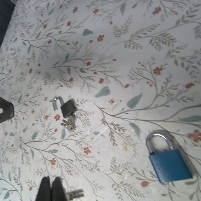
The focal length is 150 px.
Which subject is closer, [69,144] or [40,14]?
[69,144]

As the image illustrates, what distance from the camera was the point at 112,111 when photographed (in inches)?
11.74

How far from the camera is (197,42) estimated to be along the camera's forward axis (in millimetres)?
281

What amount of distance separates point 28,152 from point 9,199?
0.13m

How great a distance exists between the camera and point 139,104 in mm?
284

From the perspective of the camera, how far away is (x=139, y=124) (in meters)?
0.28

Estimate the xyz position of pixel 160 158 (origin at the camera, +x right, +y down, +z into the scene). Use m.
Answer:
(0.077, 0.077, 0.239)

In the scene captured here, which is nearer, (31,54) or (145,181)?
(145,181)

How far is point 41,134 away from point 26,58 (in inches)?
10.54

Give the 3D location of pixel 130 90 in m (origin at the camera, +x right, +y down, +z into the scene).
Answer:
(0.049, -0.017, 0.296)

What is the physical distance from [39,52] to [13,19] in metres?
0.31

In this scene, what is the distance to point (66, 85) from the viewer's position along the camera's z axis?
35.8 centimetres

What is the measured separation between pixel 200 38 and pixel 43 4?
470 mm

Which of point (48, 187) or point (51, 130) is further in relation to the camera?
point (51, 130)

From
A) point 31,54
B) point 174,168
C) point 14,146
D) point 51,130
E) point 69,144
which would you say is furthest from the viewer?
point 31,54

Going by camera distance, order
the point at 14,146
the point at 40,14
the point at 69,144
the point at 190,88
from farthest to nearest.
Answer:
the point at 40,14 > the point at 14,146 > the point at 69,144 > the point at 190,88

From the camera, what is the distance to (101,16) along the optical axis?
14.63 inches

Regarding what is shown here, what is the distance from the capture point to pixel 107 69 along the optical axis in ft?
1.07

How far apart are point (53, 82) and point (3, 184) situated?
1.015 feet

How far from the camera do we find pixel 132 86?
298 mm

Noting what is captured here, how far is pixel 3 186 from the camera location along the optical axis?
0.35 meters

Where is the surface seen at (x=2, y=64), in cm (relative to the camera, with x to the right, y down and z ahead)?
(-40.7, -14.7, 52.4)

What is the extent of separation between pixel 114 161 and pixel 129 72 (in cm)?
15.6
